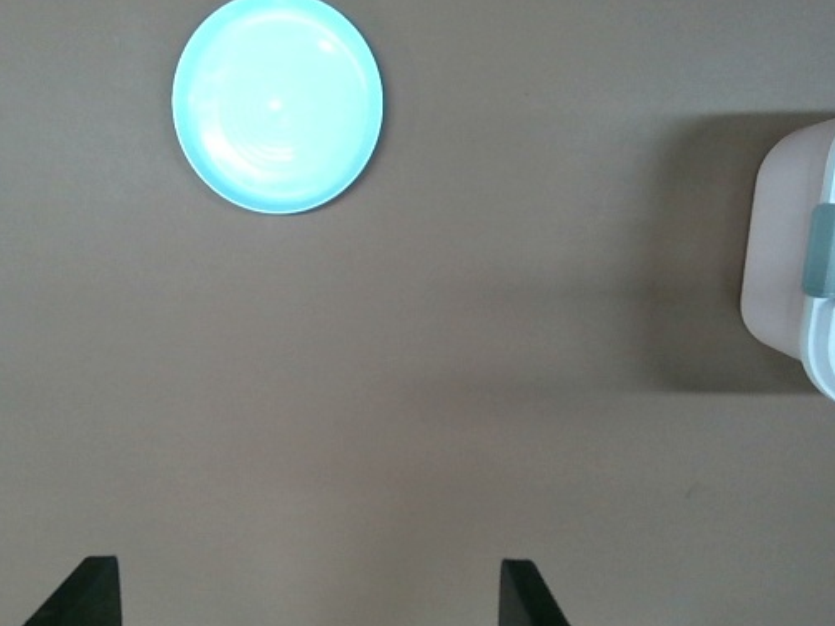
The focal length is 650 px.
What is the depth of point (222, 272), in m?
0.610
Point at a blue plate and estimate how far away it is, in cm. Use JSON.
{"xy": [280, 104], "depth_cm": 56.9}
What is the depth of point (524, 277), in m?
0.603
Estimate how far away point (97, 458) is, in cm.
65.7
